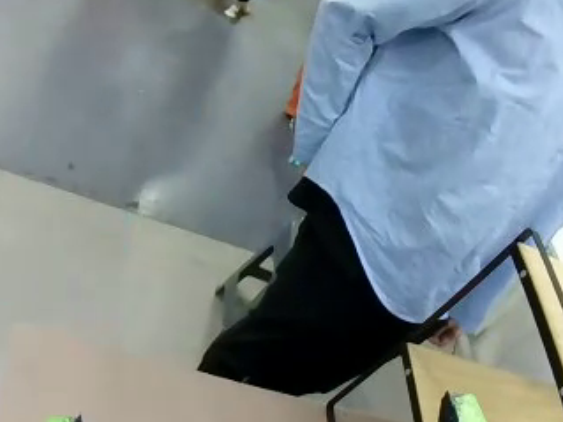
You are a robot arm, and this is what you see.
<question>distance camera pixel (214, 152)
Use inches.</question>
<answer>100.0 in</answer>
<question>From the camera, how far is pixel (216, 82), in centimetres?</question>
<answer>289.5 cm</answer>
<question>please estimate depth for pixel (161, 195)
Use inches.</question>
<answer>87.3 in</answer>
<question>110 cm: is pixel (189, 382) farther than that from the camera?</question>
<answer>no</answer>
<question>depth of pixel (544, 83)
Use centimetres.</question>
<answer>73.5 cm</answer>
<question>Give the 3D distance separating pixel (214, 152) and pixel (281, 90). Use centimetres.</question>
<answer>75.0 cm</answer>
